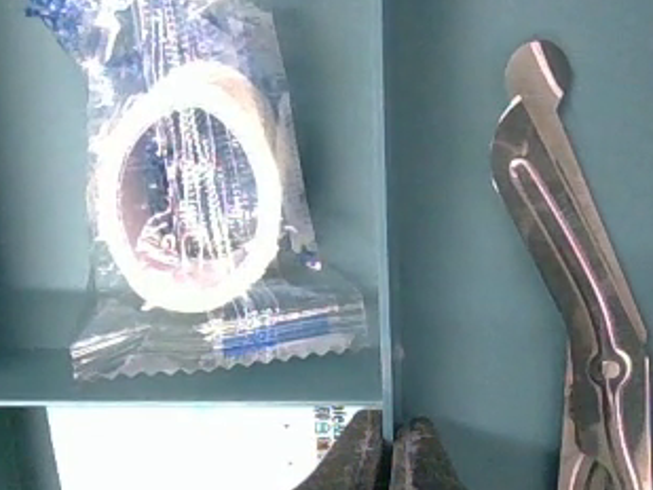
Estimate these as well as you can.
Input: For a 0.07 m opening, is the bagged tape roll at x=180, y=284 narrow enough? Write 1 for yes and 0 for no.
Output: 1
